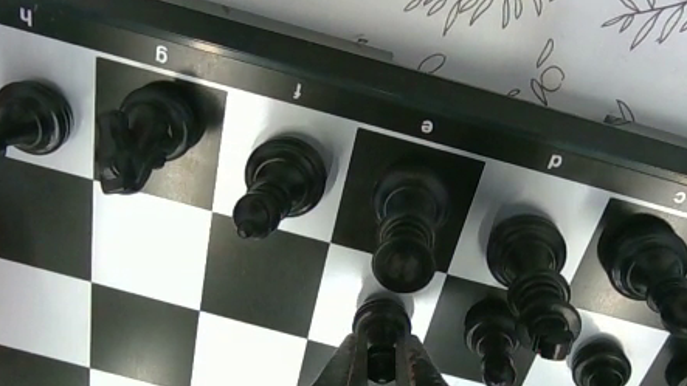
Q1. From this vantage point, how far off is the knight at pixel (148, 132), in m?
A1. 0.13 meters

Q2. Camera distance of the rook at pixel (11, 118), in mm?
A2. 135 millimeters

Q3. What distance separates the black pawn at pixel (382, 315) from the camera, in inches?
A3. 6 inches

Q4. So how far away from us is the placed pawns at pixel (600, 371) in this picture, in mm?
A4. 163 millimeters

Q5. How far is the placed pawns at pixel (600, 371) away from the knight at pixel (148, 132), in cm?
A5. 13 centimeters

